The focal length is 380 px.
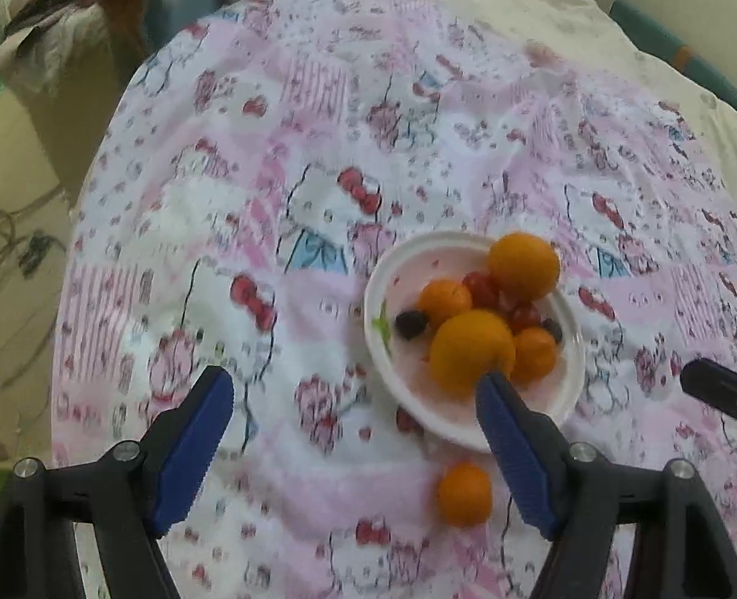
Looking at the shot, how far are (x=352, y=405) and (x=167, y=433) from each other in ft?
0.599

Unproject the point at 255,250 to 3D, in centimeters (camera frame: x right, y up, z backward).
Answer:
(-8.9, 3.9, -29.4)

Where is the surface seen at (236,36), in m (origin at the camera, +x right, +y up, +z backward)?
(-0.156, 0.311, -0.357)

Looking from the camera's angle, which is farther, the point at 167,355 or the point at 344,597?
the point at 167,355

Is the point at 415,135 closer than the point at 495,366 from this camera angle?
No

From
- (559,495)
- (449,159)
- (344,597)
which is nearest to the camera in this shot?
(559,495)

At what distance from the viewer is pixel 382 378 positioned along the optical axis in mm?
249

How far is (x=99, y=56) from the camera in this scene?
41.5cm

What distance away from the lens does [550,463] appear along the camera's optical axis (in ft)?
0.239

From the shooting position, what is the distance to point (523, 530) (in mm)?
233

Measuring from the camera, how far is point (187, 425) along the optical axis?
8.3 centimetres

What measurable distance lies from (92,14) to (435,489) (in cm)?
78.4

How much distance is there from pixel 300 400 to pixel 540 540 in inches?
8.33

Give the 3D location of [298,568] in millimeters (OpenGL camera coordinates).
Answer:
(-41, -166, -191)

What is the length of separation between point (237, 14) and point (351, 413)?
1.540ft

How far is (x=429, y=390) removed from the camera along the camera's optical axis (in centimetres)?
27.6

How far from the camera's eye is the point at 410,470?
0.244m

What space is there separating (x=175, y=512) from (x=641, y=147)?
766mm

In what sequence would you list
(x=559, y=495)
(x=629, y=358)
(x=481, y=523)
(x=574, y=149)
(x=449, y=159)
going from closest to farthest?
(x=559, y=495), (x=481, y=523), (x=629, y=358), (x=449, y=159), (x=574, y=149)

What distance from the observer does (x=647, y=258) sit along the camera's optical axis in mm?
371

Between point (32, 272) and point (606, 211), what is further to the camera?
point (32, 272)

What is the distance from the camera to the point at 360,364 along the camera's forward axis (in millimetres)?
269

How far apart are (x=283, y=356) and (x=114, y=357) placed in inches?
5.19
